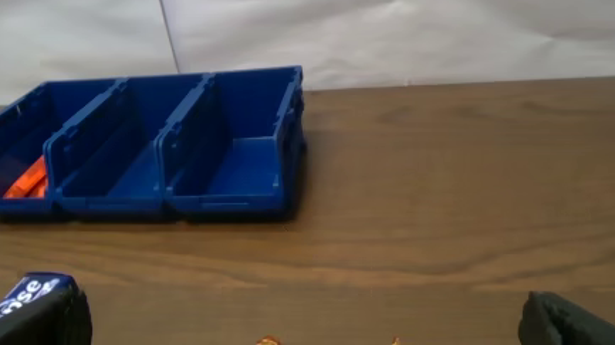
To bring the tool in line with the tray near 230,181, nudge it left.
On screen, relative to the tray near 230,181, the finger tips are lower.
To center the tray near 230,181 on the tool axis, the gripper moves 0.082 metres left and 0.163 metres down.
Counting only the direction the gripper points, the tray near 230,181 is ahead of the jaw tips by 0.304 metres.
